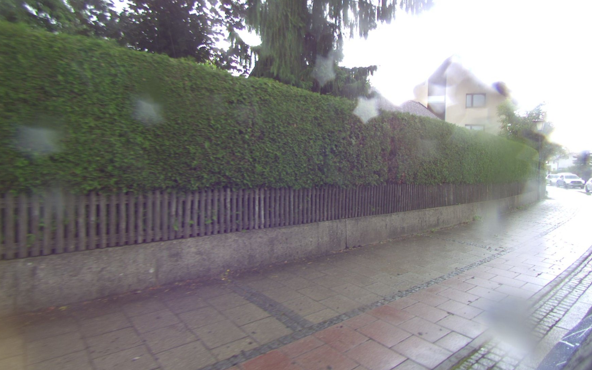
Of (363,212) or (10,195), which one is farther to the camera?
(363,212)

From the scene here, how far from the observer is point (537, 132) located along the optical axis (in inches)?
690

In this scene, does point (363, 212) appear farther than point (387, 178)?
No

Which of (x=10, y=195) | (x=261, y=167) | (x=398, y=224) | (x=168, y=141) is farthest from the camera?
(x=398, y=224)

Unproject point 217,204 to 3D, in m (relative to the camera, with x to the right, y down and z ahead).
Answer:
(-1.03, 0.24, 4.42)

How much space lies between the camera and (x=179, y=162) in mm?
3860

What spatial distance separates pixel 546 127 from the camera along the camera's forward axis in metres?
17.5

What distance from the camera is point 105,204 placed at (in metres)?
3.50

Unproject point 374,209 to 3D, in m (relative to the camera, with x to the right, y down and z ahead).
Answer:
(1.49, 0.44, 6.39)

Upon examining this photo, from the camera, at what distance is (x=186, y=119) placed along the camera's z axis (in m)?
3.87

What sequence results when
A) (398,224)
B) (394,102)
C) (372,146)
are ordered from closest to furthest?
(372,146) < (398,224) < (394,102)

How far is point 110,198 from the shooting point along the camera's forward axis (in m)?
3.53

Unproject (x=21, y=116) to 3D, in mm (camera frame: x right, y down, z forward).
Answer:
(-2429, -583, 2989)

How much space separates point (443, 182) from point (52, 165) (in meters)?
7.93

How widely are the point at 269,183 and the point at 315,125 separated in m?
1.20

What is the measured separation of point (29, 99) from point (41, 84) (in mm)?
166

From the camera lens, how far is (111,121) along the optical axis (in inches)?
134

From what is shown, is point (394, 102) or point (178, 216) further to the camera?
point (394, 102)

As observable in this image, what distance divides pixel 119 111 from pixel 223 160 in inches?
49.5

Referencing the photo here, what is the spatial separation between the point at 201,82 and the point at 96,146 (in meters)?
1.36

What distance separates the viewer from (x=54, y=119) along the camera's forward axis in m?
3.12

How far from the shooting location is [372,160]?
20.2 ft

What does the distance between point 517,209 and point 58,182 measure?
14242 millimetres
